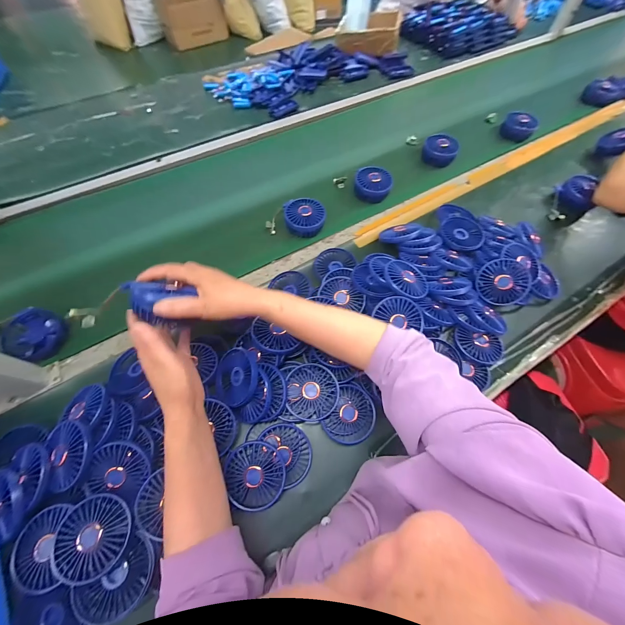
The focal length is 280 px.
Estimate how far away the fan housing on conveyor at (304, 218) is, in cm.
63.5
